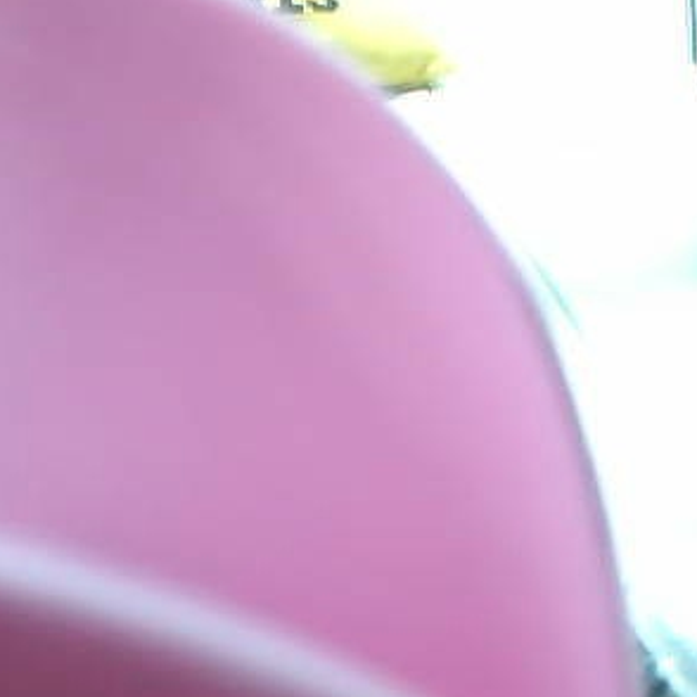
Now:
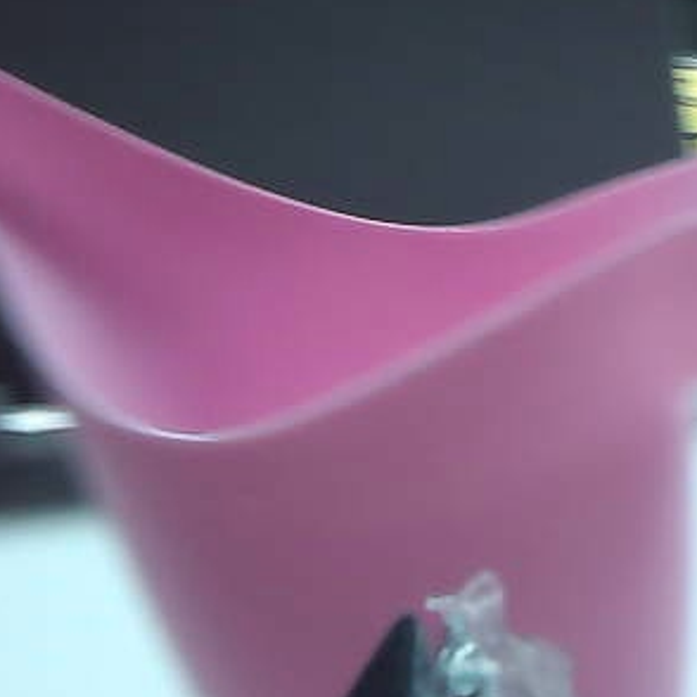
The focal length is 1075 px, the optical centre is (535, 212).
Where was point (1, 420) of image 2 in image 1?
out of view
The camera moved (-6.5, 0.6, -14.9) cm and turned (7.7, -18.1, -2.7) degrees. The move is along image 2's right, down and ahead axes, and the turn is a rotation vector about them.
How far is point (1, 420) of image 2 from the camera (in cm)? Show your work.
Match in image 1: out of view, so can't triangulate
Depth ≈ 60.8 cm
